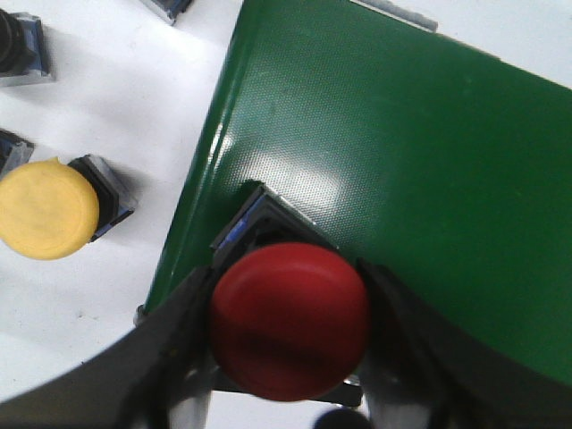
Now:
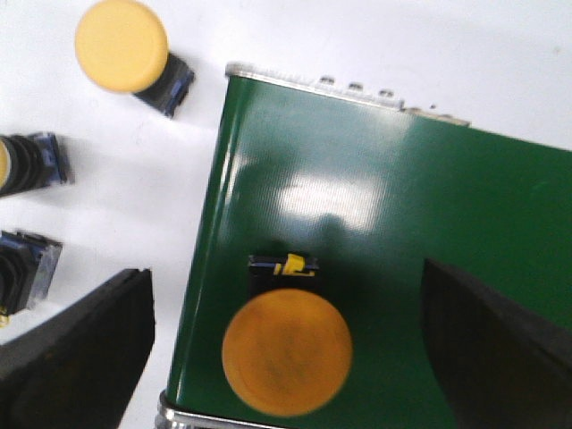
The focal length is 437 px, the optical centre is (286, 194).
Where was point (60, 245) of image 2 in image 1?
[32, 146]
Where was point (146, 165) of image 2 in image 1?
[138, 73]
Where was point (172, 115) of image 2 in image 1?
[173, 22]
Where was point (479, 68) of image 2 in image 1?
[496, 23]
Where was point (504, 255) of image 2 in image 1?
[509, 201]
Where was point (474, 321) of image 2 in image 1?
on the gripper
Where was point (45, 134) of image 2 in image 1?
[30, 17]
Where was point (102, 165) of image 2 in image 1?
[89, 65]
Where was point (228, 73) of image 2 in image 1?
out of view
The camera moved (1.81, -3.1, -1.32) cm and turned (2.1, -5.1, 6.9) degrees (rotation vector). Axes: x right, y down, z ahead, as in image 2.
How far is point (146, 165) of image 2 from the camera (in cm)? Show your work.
Match in image 1: (138, 73)
Lens distortion: small
Corrected for the turn = (138, 73) rotated by (-2.1, 5.1, -6.9) degrees = (169, 109)
Parallax in y = 109 - 165 = -56 px
Pixels from centre = 109 - 194 = -85 px
Depth = (focal length * move down - pixels from centre * move ahead) / parallax = (437 * (-3.1) - (-85) * (-1.32)) / (-56) = (-1354.7 - 112.2) / (-56) = -1466.9 / (-56) = 26.2 cm
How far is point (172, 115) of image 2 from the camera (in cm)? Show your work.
Match in image 1: (173, 22)
Lens distortion: small
Corrected for the turn = (173, 22) rotated by (-2.1, 5.1, -6.9) degrees = (197, 55)
Parallax in y = 55 - 115 = -60 px
Pixels from centre = 55 - 194 = -139 px
Depth = (focal length * move down - pixels from centre * move ahead) / parallax = (437 * (-3.1) - (-139) * (-1.32)) / (-60) = (-1354.7 - 183.48) / (-60) = -1538.18 / (-60) = 25.6 cm
